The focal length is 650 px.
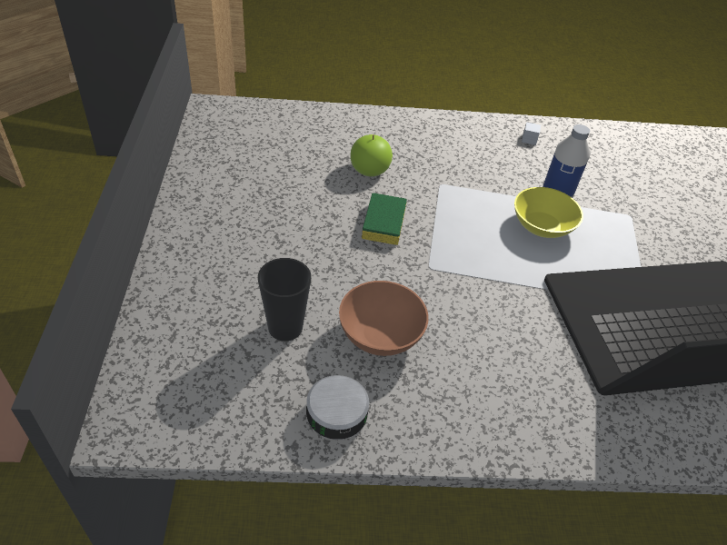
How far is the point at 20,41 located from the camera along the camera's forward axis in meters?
2.375

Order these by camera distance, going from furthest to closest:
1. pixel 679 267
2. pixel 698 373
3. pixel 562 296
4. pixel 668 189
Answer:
1. pixel 668 189
2. pixel 679 267
3. pixel 562 296
4. pixel 698 373

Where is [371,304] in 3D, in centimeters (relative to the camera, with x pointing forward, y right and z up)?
(101.6, 1.2, -5.1)

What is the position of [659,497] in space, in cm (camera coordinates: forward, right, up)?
(151.3, 69.4, -52.8)

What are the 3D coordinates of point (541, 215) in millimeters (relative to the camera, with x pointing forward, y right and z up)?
(1214, 334, 107)

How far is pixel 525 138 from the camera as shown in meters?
1.376

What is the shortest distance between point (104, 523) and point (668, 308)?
951mm

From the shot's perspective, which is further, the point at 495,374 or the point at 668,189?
the point at 668,189

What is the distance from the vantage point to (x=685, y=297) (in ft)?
3.560

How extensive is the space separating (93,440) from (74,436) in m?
0.025

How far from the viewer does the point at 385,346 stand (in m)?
0.977

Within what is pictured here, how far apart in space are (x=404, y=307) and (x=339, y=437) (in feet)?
0.798

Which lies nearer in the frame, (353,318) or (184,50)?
(353,318)

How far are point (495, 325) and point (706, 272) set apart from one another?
41.2cm

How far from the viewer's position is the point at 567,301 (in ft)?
3.472

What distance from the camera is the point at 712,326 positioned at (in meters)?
1.043

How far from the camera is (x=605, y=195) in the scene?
1280 mm

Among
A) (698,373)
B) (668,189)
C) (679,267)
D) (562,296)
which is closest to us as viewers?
(698,373)

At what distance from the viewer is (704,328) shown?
3.410ft

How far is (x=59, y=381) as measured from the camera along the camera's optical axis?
77.2 cm

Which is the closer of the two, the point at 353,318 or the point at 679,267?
the point at 353,318

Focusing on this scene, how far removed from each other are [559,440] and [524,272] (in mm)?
321

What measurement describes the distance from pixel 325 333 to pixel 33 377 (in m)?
0.412
